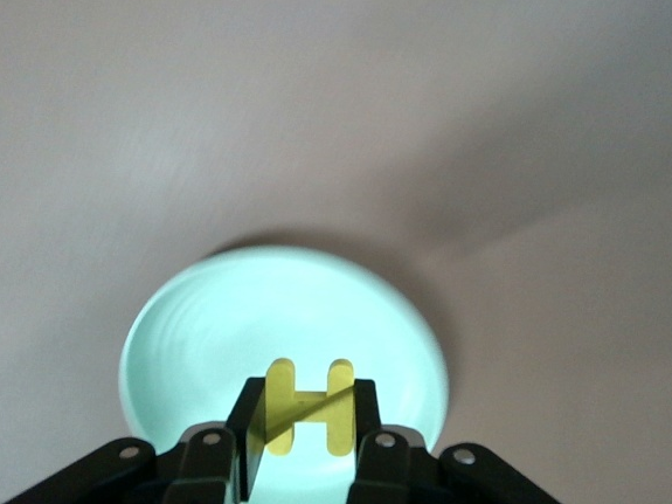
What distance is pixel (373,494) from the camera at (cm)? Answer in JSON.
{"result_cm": 9.0}
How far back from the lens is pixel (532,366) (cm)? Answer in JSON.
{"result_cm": 28.6}
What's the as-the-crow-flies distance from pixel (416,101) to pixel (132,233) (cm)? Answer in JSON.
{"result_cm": 18.1}
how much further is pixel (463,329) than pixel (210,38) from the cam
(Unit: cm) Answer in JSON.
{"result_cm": 5.0}
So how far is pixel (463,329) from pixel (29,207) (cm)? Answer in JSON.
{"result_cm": 27.3}
